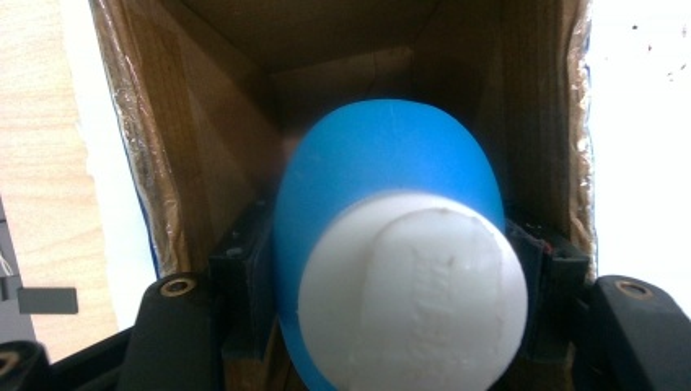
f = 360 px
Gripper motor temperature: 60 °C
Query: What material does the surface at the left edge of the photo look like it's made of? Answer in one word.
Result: Wood
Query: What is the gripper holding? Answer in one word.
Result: Bottle
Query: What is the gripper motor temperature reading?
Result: 60 °C
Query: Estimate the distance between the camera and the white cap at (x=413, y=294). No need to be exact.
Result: approx. 2 in
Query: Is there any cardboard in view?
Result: Yes, there is cardboard in view.
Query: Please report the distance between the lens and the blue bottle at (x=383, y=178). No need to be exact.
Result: approx. 3 in
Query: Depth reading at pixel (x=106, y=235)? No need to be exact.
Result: approx. 10 in
